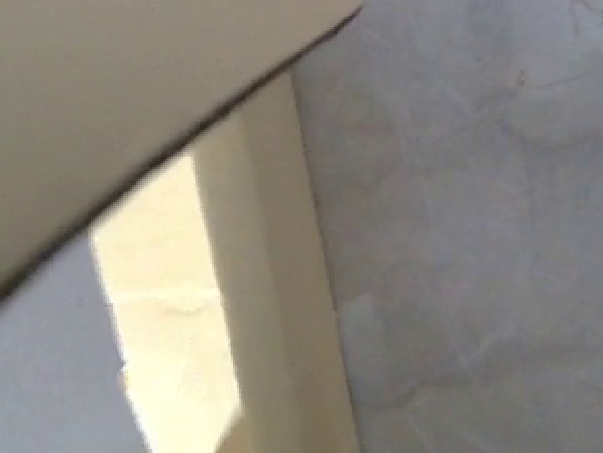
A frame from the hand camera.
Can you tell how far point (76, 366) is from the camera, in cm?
13.2 centimetres.

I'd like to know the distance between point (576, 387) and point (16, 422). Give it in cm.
9.7 centimetres.

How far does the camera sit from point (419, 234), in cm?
11.0 centimetres.

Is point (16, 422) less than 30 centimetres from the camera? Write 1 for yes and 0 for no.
1

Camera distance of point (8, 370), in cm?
13.8 centimetres.

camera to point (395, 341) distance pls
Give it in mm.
112 millimetres.

